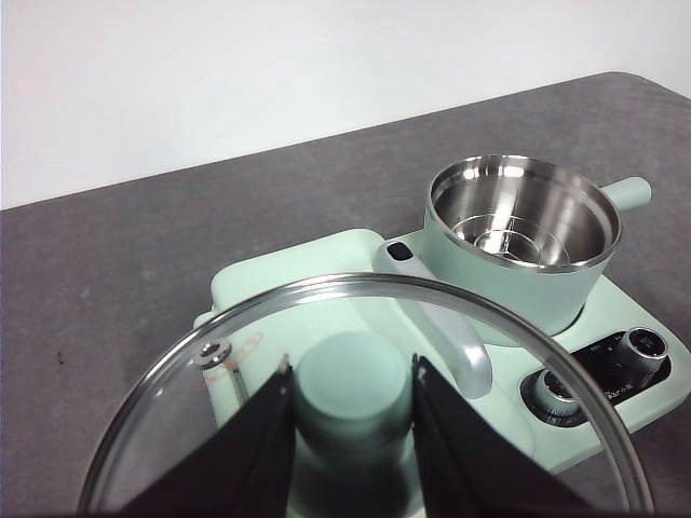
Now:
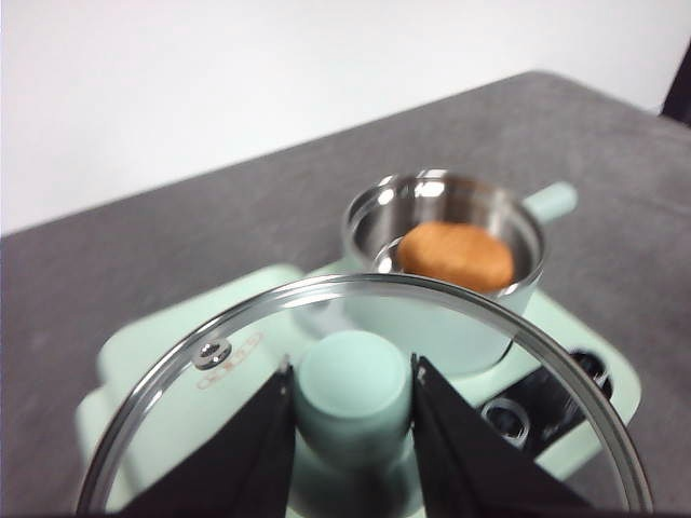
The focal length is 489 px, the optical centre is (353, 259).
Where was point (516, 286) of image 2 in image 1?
[585, 263]
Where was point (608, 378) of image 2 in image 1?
[667, 357]
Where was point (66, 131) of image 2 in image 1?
[180, 94]
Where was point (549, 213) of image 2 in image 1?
[624, 202]
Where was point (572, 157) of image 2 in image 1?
[648, 158]
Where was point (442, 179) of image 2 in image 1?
[519, 165]
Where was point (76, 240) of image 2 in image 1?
[178, 192]
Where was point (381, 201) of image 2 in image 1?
[464, 178]
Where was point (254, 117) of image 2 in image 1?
[341, 95]
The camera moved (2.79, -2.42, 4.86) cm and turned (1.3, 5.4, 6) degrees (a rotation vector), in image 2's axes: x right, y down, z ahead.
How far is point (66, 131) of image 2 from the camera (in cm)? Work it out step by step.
Match in image 1: (180, 94)
Lens distortion: small
Without the rotation = (180, 94) rotated by (-1.3, -5.4, -6) degrees = (111, 122)
Disparity in x = 111 - 66 = 45 px
Pixels from centre = 111 - 353 = -242 px
Depth = (focal length * move right - pixels from centre * move ahead) / disparity = (489 * 2.79 - (-242) * 4.86) / 45 = (1364.31 - (-1176.12)) / 45 = 2540.43 / 45 = 56.5 cm
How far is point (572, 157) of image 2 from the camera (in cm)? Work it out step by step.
Match in image 1: (648, 158)
Lens distortion: small
Without the rotation = (648, 158) rotated by (-1.3, -5.4, -6) degrees = (576, 148)
Disparity in y = 148 - 157 = -9 px, too small to triangulate
Estimated depth ~ 74.7 cm
